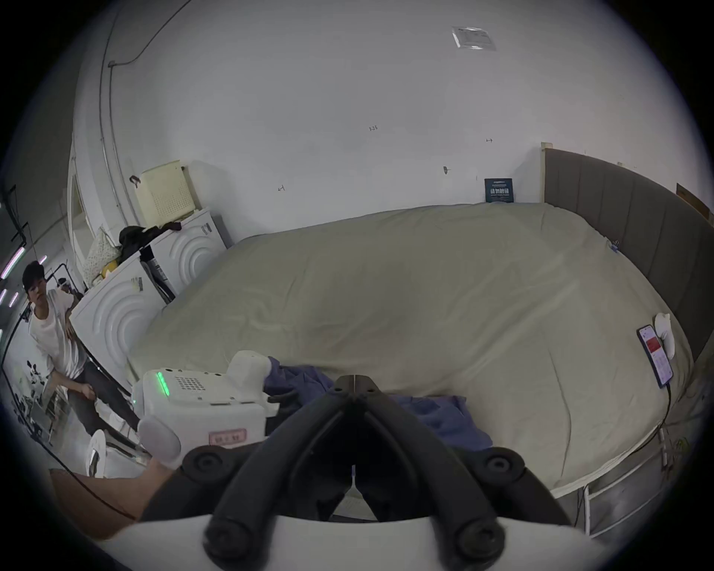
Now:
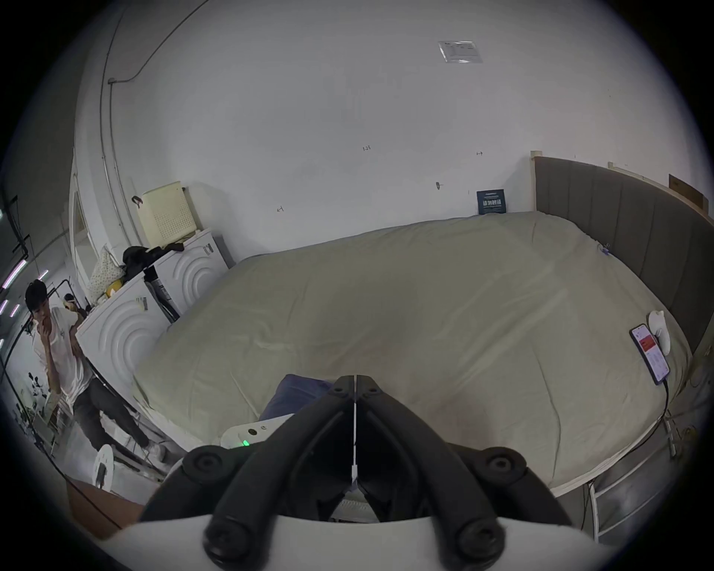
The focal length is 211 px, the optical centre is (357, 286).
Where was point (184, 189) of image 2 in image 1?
[183, 168]
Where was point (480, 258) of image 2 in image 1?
[488, 244]
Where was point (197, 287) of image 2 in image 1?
[194, 267]
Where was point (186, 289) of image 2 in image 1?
[183, 268]
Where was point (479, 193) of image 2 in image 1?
[486, 180]
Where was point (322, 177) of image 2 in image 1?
[326, 157]
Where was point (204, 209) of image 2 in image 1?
[203, 189]
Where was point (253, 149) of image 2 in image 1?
[255, 127]
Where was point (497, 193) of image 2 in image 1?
[505, 182]
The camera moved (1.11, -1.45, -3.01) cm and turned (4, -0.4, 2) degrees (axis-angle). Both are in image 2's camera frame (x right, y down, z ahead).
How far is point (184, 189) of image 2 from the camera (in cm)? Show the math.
In image 1: (183, 168)
Lens distortion: too large to triangulate
Depth by eye ≈ 127.9 cm
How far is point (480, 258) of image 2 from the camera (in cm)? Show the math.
In image 1: (488, 244)
Lens distortion: too large to triangulate
Depth by eye ≈ 60.8 cm
